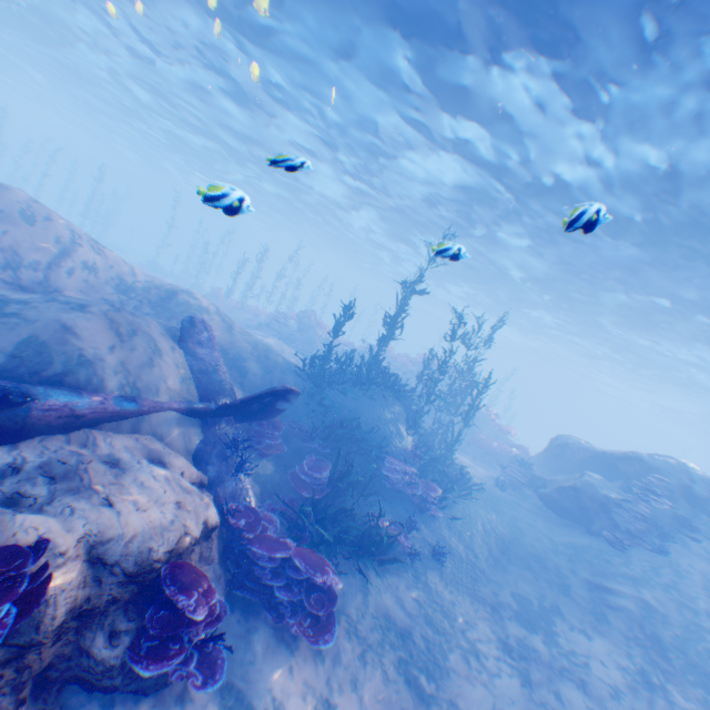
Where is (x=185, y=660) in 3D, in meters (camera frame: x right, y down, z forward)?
(-2.13, 3.84, 4.46)

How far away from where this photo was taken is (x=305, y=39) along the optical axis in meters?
13.1

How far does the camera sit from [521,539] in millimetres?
11531

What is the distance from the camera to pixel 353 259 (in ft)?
167

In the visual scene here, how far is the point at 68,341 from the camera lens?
6.00 meters

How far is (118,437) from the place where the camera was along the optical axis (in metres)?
5.86

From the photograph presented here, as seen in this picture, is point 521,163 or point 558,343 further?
point 558,343

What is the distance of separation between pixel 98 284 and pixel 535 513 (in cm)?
1678

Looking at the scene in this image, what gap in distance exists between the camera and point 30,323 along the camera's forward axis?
590cm

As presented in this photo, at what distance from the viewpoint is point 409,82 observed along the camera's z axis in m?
12.8

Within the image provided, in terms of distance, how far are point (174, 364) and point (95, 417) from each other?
1.97m

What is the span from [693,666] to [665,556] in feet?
10.9

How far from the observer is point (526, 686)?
287 inches

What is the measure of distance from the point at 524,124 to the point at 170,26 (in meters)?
16.6

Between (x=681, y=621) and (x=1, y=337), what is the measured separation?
52.8ft

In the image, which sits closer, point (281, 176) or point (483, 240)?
point (483, 240)

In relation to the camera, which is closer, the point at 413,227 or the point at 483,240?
the point at 483,240

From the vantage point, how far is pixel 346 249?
46.4 m

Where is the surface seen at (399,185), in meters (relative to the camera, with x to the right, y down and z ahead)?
(2.69, -10.12, 21.23)

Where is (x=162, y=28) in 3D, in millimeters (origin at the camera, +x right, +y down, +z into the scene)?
(-9116, -15473, 16812)

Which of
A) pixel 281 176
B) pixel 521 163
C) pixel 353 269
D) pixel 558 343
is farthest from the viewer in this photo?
pixel 353 269

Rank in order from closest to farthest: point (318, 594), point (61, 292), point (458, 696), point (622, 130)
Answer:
point (318, 594) → point (458, 696) → point (61, 292) → point (622, 130)

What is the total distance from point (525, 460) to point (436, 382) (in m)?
7.48
